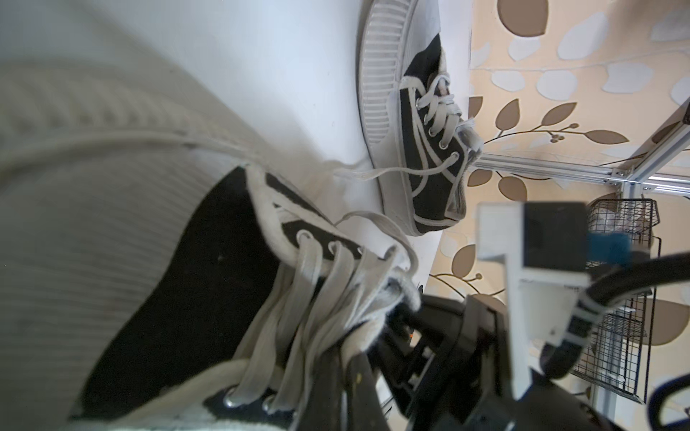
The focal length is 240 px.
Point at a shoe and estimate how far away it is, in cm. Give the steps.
Location: (418, 133)
Edge pixels: (362, 126), (453, 102)
Apparent size = √((453 − 362)² + (126 − 102)²) = 94 px
Real size ≈ 8.4 cm
Distance from the camera = focal length × real size / apparent size = 240 × 8.4 / 94 = 21.4 cm
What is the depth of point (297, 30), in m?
0.123
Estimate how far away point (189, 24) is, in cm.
8.4
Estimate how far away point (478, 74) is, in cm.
56.3
